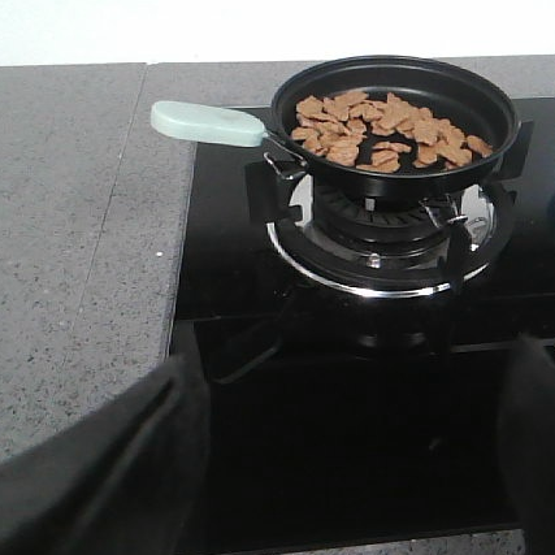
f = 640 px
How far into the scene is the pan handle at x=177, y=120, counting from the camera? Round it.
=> ~34 cm
